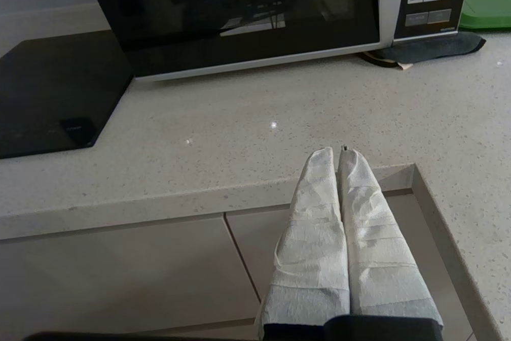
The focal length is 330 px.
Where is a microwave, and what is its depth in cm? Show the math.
Position in the image: (189, 34)
Edges: (116, 37), (428, 37)
Size in the image = 428 - 116 = 312 px
Real size ≈ 44.2 cm
Distance from the camera = focal length × real size / size in the image = 330 × 44.2 / 312 = 46.8 cm
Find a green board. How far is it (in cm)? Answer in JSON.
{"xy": [494, 10], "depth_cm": 56.2}
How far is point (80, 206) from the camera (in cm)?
34.0
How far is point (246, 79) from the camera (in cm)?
50.6
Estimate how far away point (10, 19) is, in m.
0.739
